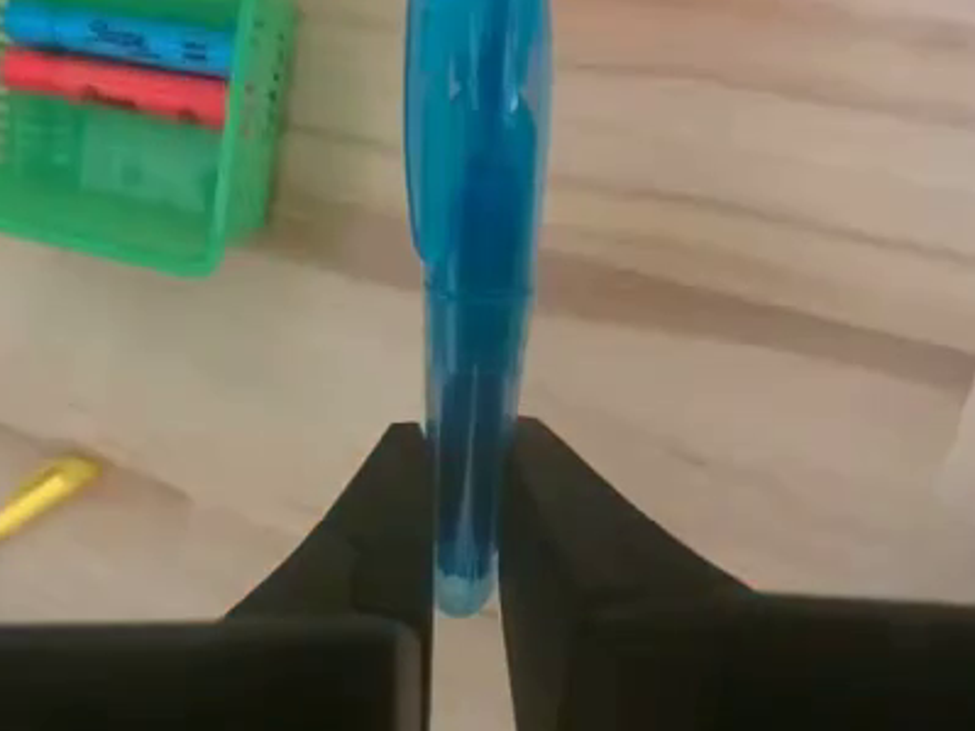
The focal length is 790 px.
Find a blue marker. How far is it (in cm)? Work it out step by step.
Location: (472, 194)
Edges: (419, 255), (533, 255)
Span in the image = 533 - 419 = 114 px
Actual span: about 1.3 cm
Distance from the camera = focal length * actual span / span in the image = 790 * 1.3 / 114 = 9.0 cm
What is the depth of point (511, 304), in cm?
9.0
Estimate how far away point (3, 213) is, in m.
0.291
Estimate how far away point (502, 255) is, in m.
0.088
